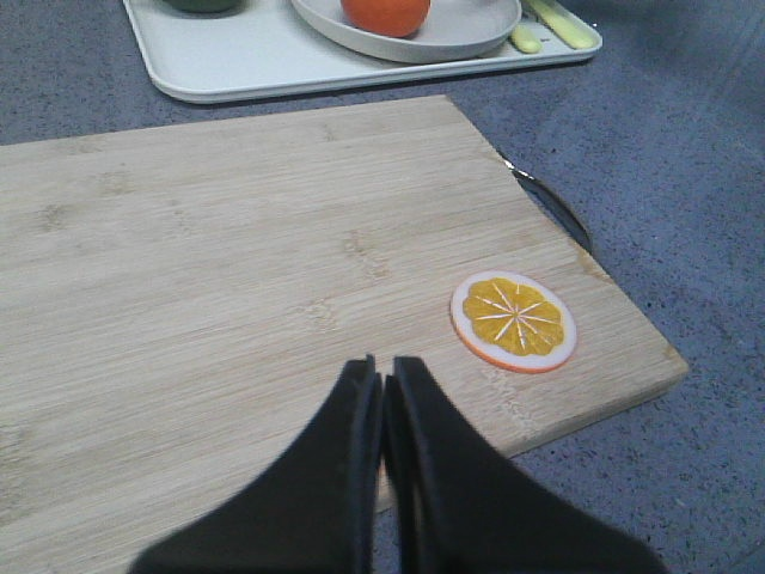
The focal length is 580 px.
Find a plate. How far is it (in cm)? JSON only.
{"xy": [460, 29], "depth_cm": 51.8}
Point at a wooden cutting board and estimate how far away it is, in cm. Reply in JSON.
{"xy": [197, 272], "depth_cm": 26.9}
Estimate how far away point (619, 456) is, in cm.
25.2
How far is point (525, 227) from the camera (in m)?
0.322
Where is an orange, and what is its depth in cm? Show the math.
Position in the image: (508, 317)
Endpoints: (454, 292), (572, 351)
Apparent span = sqrt((572 - 454)^2 + (351 - 292)^2) = 132 px
Real span: about 5.8 cm
Distance from the camera = focal length * real span / apparent span = 580 * 5.8 / 132 = 25.5 cm
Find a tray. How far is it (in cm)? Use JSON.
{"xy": [251, 53], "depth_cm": 43.6}
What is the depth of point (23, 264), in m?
0.258
